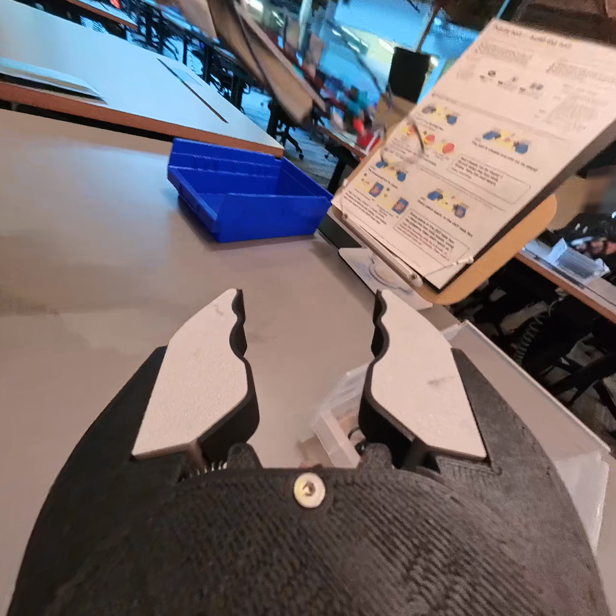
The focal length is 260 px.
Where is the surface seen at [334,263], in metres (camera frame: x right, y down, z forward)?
(0.063, -0.103, 0.605)

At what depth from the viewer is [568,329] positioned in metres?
1.458

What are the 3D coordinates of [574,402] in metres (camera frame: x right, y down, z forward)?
(1.891, 0.665, 1.858)

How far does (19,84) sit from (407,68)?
6.244ft

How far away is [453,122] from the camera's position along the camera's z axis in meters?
0.475

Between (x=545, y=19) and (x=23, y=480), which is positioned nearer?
(x=23, y=480)

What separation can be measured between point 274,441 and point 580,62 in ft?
2.358

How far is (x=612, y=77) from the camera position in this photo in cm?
38.8

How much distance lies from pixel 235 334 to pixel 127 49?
1.877 metres

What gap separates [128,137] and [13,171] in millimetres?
331

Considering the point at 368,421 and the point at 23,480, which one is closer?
the point at 368,421

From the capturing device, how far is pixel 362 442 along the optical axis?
0.311 meters

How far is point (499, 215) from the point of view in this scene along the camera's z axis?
16.40 inches

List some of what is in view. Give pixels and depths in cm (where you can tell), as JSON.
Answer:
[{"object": "grey table", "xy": [97, 281], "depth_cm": 34.4}, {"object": "clear plastic box", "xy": [338, 417]}, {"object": "tilted board", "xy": [471, 156], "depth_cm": 45.0}, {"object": "empty blue bin", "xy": [247, 193]}]

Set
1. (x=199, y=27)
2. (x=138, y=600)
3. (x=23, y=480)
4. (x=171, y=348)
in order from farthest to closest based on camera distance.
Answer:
(x=199, y=27), (x=23, y=480), (x=171, y=348), (x=138, y=600)

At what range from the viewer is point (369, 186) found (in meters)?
0.530

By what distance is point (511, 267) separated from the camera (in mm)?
1415

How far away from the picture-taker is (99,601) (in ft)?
0.126
